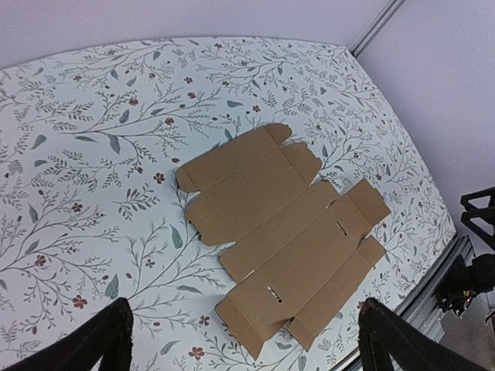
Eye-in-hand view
Q1. How much further along its pointing direction must the tool tip go to reach the level of the cardboard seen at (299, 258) (cm)?
A1. 24.6

Q2. sideways move needed to align with the cardboard (cm)? Use signs: + is right.
A2. +8.4

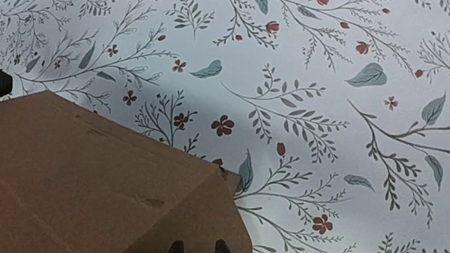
Q3. How much further along its pointing direction must the tool tip go to reach the level of the cardboard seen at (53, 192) (cm)?
A3. 1.5

Q4. sideways move needed to align with the cardboard (cm)? Count right as positive.
A4. -6.0

